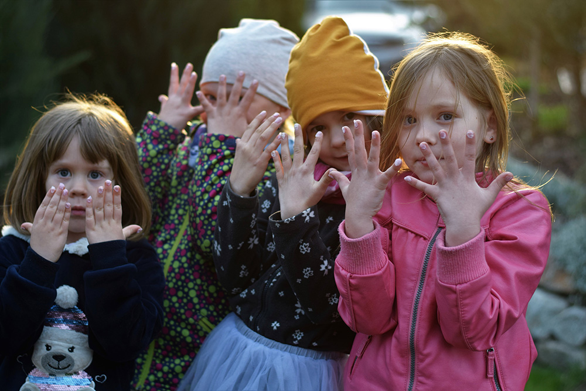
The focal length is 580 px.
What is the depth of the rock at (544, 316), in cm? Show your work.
Edge pixels: (559, 297), (534, 338)
Physical size ≈ 30.6 cm
Apparent size = √((559 − 534)² + (338 − 297)²) = 48 px
Depth = focal length × physical size / apparent size = 580 × 30.6 / 48 = 369.8 cm
